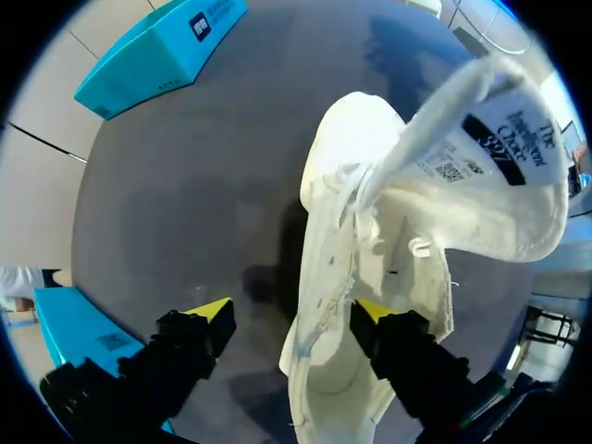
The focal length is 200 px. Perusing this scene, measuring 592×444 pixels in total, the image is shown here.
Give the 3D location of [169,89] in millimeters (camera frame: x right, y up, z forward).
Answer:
(-216, 238, 224)

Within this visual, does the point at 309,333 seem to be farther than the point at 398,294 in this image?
No

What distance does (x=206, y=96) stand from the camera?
21.5 cm

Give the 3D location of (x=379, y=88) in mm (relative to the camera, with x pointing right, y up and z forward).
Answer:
(114, 184, 194)

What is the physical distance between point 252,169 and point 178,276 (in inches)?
5.64

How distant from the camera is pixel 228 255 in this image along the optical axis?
0.604 ft

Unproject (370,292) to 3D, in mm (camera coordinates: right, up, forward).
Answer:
(63, -55, 147)

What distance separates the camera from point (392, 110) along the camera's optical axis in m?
0.126

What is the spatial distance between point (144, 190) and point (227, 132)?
13.8 cm

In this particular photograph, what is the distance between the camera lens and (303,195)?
17.6 centimetres

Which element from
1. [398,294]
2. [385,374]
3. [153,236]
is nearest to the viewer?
[385,374]

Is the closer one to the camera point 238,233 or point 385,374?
point 385,374

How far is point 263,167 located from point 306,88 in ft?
0.405

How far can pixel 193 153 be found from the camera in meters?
0.204

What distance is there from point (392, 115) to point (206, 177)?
193 mm

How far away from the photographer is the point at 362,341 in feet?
0.281

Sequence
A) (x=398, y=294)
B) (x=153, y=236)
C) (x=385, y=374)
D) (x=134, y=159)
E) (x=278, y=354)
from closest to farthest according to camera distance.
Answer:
(x=385, y=374)
(x=398, y=294)
(x=278, y=354)
(x=153, y=236)
(x=134, y=159)

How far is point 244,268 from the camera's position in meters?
0.181

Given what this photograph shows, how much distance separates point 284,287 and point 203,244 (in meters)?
0.094

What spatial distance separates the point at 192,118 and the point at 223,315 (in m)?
0.250

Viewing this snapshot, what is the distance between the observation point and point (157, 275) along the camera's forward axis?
0.190 m

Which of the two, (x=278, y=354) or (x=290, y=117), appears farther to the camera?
(x=290, y=117)

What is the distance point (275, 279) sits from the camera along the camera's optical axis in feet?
0.583
